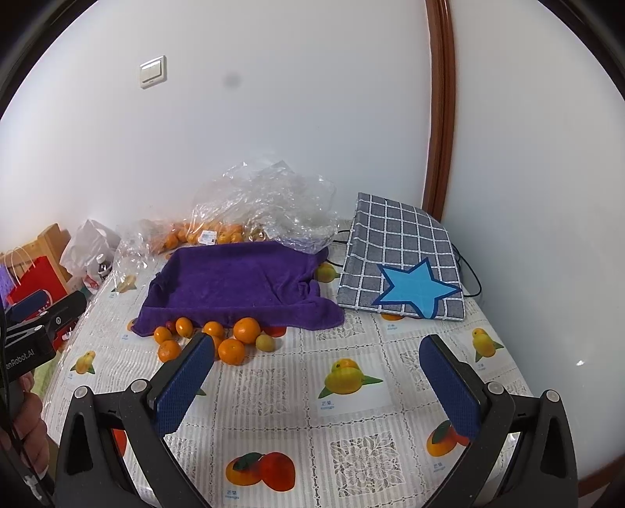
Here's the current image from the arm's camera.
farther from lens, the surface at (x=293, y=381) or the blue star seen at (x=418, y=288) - The blue star seen at (x=418, y=288).
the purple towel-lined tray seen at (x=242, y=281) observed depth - 0.473 m.
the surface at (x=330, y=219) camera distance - 0.519 m.
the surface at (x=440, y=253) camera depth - 0.479 m.
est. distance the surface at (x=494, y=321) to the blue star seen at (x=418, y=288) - 0.245 m.
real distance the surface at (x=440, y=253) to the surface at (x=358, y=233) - 0.191 m.
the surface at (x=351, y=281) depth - 0.444 m.
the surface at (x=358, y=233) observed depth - 0.510 m.
